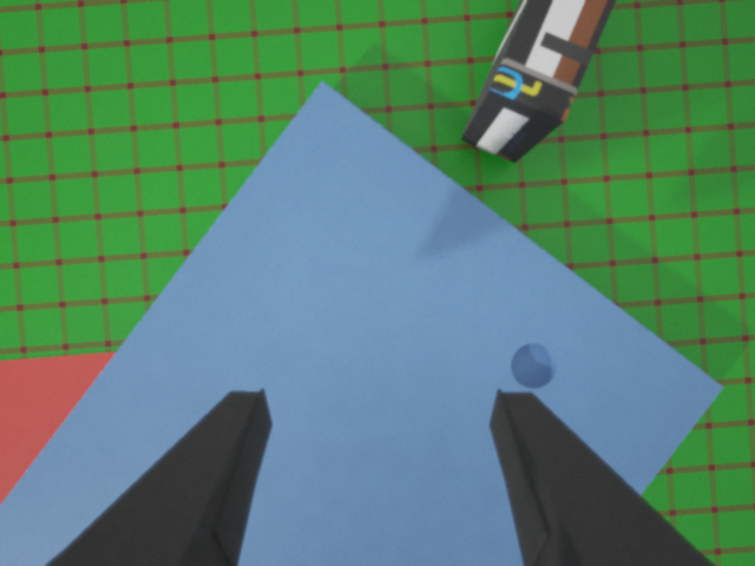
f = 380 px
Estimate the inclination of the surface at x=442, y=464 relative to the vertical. 90 degrees
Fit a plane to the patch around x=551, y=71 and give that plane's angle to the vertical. 90 degrees
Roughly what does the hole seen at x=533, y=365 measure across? 1.3 cm
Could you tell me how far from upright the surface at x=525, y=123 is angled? 0 degrees
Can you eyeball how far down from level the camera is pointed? 90 degrees
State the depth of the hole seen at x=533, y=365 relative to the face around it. 0.4 cm
